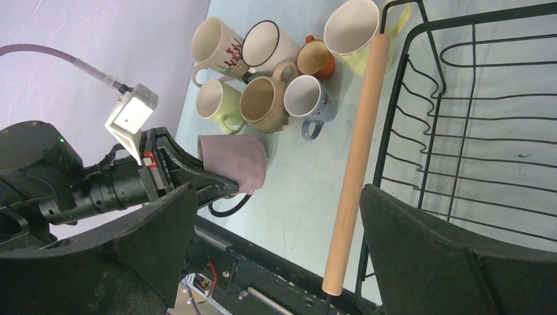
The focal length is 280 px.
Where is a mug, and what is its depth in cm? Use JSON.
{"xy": [310, 104], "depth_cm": 45.9}
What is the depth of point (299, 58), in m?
0.502
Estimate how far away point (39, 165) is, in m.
0.247
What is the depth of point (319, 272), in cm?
47.9
